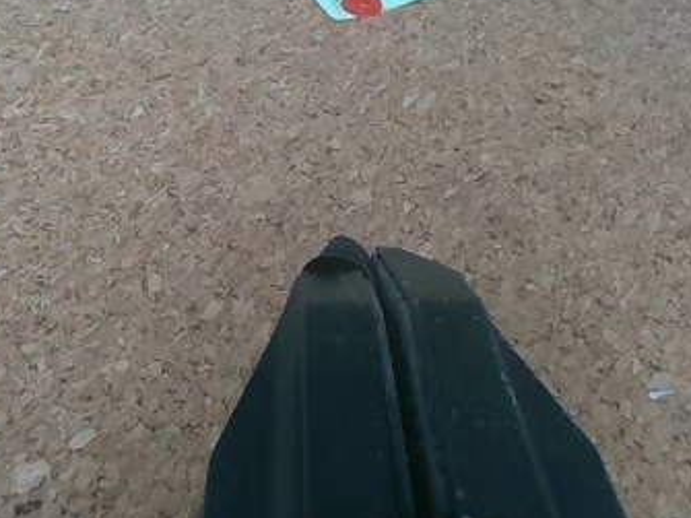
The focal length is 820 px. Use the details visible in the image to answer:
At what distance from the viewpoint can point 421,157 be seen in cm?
13.4

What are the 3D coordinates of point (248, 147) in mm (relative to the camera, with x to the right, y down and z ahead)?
(-16, -18, 133)

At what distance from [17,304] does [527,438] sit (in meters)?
0.072

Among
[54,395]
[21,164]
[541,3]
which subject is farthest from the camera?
[541,3]

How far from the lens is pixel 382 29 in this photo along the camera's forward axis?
158mm

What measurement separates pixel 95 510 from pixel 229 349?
0.026 metres

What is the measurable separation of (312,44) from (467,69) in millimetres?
30

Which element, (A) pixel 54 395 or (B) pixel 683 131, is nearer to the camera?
(A) pixel 54 395

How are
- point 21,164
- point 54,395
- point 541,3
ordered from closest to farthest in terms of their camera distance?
1. point 54,395
2. point 21,164
3. point 541,3

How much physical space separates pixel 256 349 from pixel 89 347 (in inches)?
0.86

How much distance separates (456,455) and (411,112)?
86mm

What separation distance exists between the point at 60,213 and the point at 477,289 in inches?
2.47

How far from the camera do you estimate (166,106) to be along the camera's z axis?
0.139 meters

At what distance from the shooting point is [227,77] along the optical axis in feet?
0.476

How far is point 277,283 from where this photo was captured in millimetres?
114

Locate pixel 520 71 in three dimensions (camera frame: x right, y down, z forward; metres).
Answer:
(0.033, -0.035, 0.151)

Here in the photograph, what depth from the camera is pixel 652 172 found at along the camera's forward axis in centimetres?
13.5

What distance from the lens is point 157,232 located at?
0.119m

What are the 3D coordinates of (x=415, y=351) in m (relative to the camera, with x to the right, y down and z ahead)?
(0.007, 0.009, 0.077)

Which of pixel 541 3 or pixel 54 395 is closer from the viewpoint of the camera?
pixel 54 395

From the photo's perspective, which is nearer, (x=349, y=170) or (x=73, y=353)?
(x=73, y=353)

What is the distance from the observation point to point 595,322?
11.4 cm

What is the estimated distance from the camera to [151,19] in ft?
0.512
